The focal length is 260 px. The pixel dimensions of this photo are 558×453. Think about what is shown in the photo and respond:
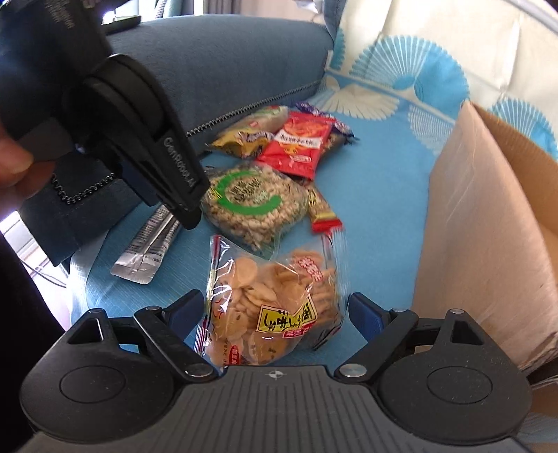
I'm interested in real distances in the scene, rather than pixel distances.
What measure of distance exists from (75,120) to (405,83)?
572mm

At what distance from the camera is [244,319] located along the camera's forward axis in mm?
112

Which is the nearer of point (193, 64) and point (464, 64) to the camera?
point (193, 64)

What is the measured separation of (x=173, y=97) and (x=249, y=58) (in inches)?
5.13

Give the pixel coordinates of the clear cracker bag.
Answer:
(272, 307)

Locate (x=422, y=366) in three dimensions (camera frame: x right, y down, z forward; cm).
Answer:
(3.8, 3.4, 5.3)

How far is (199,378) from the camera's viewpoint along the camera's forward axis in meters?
0.054

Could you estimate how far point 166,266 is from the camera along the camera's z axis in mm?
192

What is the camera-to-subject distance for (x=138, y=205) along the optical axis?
0.771 ft

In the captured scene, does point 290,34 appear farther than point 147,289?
Yes

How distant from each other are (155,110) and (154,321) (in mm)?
76

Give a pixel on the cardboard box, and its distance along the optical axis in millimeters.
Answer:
(481,244), 113 millimeters

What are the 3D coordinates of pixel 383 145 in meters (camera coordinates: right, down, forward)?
(0.170, -0.140, 0.372)

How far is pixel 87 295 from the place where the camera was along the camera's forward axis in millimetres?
165

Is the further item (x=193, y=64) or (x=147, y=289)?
(x=193, y=64)

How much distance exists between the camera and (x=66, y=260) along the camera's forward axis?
185 mm

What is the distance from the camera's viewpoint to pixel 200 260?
0.200 m

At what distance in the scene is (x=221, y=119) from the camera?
29.9 centimetres

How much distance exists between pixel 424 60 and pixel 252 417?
2.060ft
